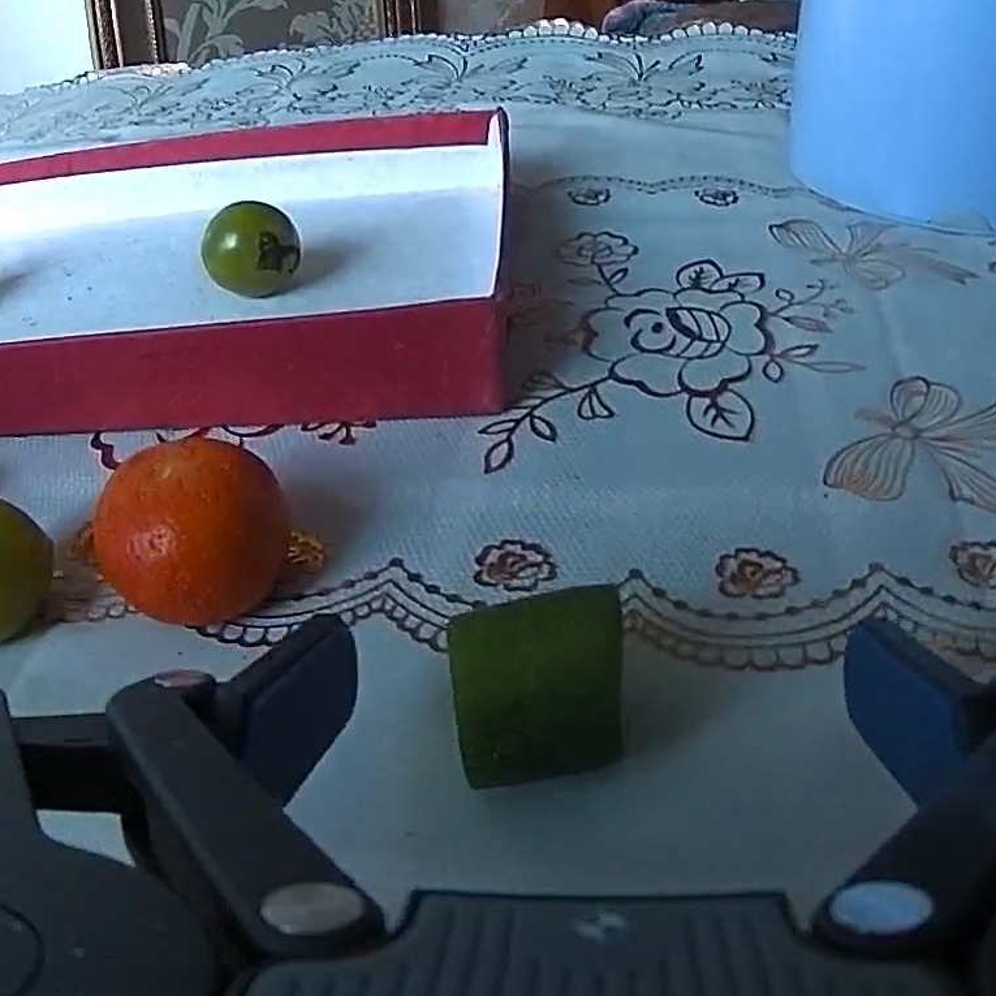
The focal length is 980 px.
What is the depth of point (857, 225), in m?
0.37
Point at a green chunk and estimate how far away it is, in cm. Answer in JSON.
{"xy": [535, 664], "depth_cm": 14.9}
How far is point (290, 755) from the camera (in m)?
0.10
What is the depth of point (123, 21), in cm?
89.6
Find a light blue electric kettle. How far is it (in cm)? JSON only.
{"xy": [962, 70], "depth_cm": 35.4}
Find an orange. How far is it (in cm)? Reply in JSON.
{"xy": [188, 524], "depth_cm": 17.9}
